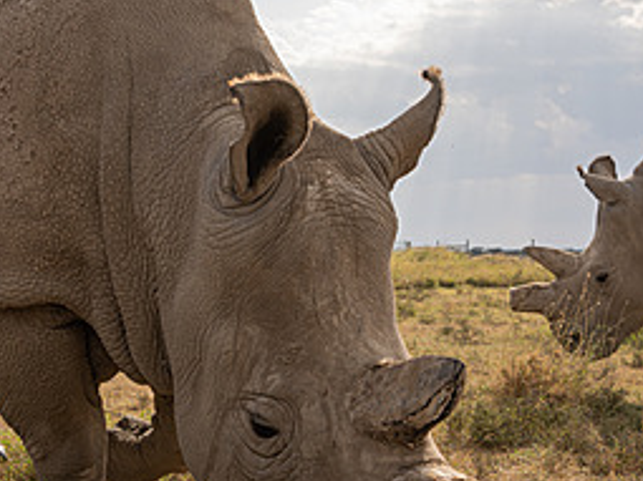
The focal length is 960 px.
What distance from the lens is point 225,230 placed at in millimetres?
2811

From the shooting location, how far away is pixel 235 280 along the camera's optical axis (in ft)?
9.07

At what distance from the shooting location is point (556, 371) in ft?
24.0

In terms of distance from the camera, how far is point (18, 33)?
141 inches

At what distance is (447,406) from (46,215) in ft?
5.48

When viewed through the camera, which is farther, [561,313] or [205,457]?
[561,313]

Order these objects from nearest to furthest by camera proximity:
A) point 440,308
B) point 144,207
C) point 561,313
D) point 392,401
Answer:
point 392,401
point 144,207
point 561,313
point 440,308

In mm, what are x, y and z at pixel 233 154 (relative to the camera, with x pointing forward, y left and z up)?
(2700, 250, 240)

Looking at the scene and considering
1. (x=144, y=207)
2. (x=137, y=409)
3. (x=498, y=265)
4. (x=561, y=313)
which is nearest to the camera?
(x=144, y=207)

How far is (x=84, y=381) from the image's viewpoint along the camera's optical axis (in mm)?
3483

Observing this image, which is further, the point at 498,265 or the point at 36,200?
the point at 498,265

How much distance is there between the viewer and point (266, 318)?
2.70 m

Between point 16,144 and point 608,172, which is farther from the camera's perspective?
point 608,172

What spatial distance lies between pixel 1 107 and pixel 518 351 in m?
7.70

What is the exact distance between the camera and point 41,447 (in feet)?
11.3

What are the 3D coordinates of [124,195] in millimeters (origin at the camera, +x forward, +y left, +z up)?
(3284, 682, 160)

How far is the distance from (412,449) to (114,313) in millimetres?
1345

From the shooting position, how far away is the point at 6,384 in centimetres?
338

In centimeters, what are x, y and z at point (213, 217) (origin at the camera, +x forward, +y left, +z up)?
(287, 33, 7)

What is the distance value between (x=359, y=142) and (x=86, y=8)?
120 cm

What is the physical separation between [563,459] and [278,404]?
310cm

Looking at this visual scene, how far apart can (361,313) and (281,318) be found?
0.22 m

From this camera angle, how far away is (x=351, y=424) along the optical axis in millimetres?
2443
